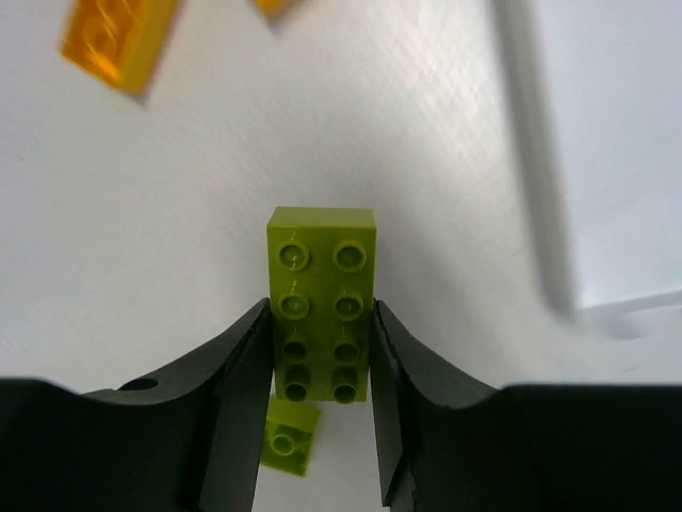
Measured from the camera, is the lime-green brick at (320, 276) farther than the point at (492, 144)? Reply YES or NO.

NO

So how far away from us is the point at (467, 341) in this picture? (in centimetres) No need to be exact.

22 centimetres or so.

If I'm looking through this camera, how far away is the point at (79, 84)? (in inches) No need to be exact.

8 inches from the camera.

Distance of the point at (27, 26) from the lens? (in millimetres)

Around 209 millimetres.

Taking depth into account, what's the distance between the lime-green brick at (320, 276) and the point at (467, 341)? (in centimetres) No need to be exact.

About 12 centimetres, straight-line.

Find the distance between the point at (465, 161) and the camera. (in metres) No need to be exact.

That's 0.19 metres.

